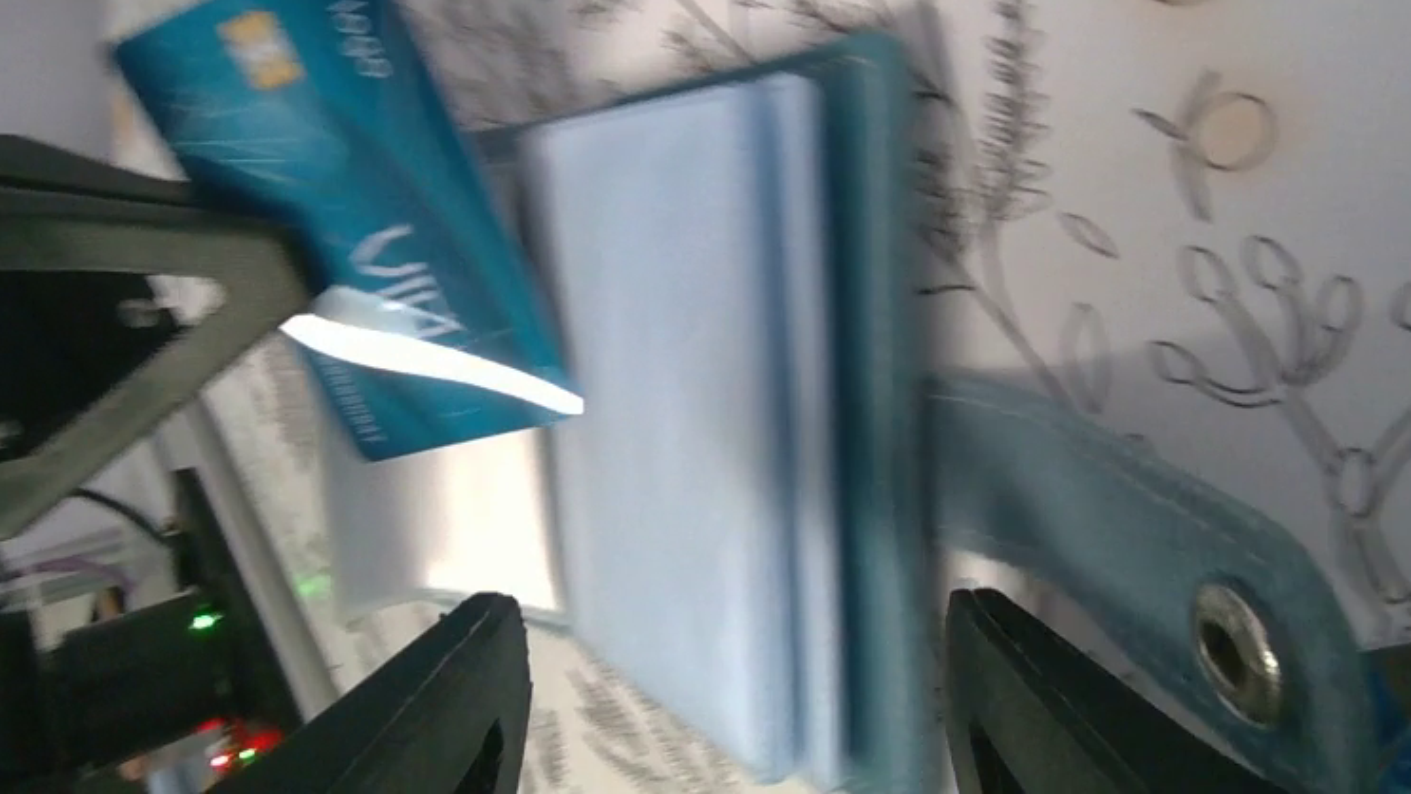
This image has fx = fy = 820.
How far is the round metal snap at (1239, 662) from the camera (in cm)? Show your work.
Real size ~ 1.4 cm
Endpoints: (1207, 584), (1265, 726)
Apparent size = sqrt((1265 - 1207)**2 + (726 - 584)**2) = 153 px
Distance = focal length * real size / apparent size = 820 * 1.4 / 153 = 7.5 cm
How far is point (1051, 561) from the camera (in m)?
0.093
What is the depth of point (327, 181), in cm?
13.7
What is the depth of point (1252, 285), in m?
0.076
